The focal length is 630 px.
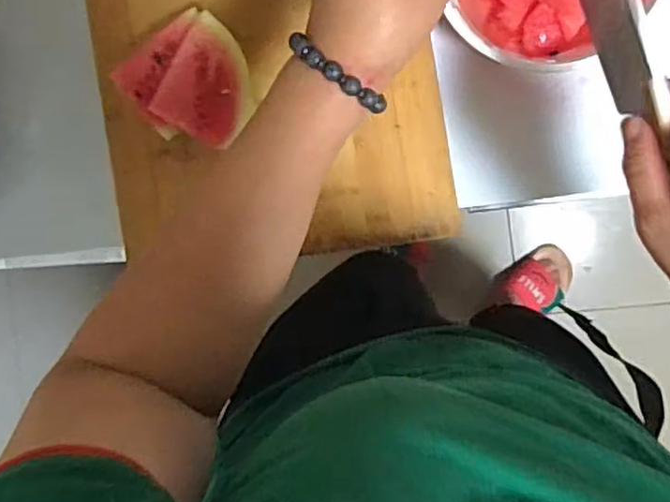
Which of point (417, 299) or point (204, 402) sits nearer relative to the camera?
point (204, 402)

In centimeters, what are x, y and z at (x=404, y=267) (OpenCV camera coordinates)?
(10.7, 1.8, 100.3)

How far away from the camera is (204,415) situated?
35.8 centimetres

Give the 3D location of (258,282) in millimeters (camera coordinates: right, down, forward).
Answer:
(-41, 14, 342)

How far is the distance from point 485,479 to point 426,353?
0.717 ft

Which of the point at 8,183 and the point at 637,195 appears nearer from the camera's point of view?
the point at 637,195

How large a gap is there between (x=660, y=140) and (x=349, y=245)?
0.28 meters

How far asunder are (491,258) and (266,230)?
1.04 meters

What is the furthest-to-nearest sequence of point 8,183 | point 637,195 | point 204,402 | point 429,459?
point 8,183, point 204,402, point 637,195, point 429,459

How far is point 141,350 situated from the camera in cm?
32.6

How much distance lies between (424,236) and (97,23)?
340 millimetres

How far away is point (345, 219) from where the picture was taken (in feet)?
1.75

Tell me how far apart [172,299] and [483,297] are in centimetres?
106.4

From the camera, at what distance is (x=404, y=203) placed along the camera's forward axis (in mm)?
524

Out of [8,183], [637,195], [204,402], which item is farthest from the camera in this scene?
[8,183]

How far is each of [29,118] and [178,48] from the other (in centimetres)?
63.2

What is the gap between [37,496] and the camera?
0.24 metres

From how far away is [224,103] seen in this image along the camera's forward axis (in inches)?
20.03

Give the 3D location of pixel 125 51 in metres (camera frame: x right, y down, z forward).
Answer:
(-0.185, -0.178, 0.537)

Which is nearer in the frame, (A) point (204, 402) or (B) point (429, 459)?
(B) point (429, 459)

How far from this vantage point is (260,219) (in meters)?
0.33

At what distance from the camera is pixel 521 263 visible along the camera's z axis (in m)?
1.31

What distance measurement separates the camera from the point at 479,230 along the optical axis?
1.31 m
